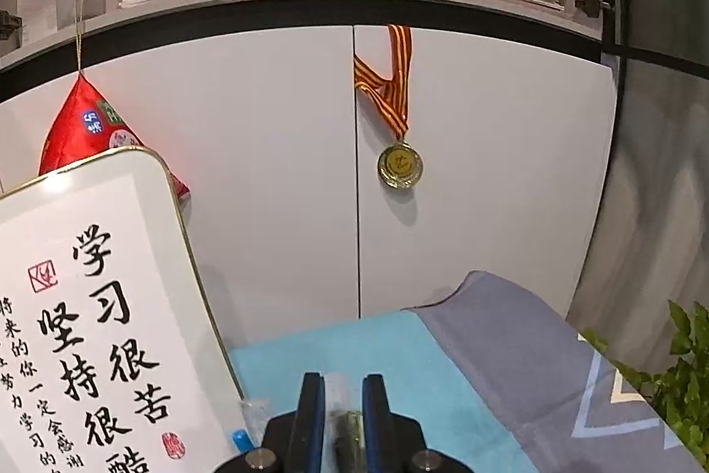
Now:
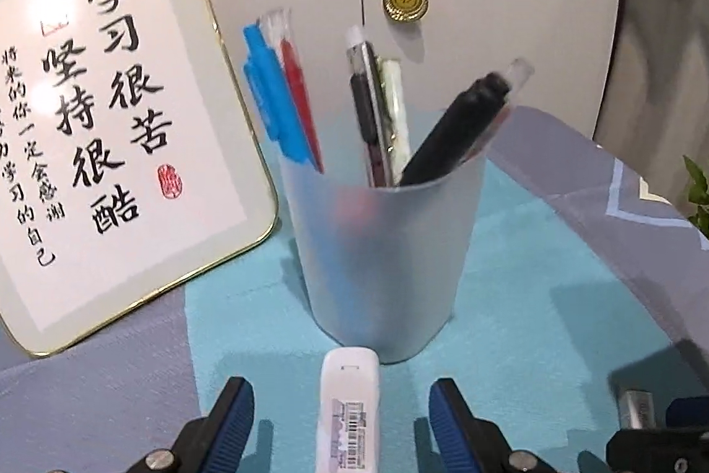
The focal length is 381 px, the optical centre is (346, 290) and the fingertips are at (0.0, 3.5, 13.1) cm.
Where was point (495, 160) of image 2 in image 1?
[463, 368]
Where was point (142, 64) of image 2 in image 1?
[136, 339]
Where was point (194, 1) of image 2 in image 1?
[180, 269]
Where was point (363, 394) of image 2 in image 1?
out of view
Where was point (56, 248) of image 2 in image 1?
out of view
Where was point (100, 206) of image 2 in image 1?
[114, 462]
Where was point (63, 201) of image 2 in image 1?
[81, 454]
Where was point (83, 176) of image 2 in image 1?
[96, 437]
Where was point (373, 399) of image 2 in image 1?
out of view
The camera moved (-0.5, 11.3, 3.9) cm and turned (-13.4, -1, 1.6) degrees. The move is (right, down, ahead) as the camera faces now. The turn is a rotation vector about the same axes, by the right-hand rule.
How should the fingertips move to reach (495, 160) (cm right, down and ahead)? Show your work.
Match in image 1: (463, 368)
Lens distortion: too large to triangulate
Depth ≈ 29.6 cm
Right of the camera ≈ 12.8 cm
Down from the camera ≈ -11.2 cm
Offset = (right, down, depth) - fingertips = (12.8, -11.2, 29.6) - (0.0, 3.5, 13.1) = (12.8, -14.7, 16.5) cm
Between the fingers? no
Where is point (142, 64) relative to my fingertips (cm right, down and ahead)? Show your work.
Match in image 1: (136, 339)
Lens distortion: too large to triangulate
Depth ≈ 16.5 cm
Right of the camera ≈ -11.6 cm
Down from the camera ≈ -12.8 cm
Offset = (right, down, depth) - fingertips = (-11.6, -12.8, 16.5) - (0.0, 3.5, 13.1) = (-11.6, -16.3, 3.4) cm
Between the fingers? no
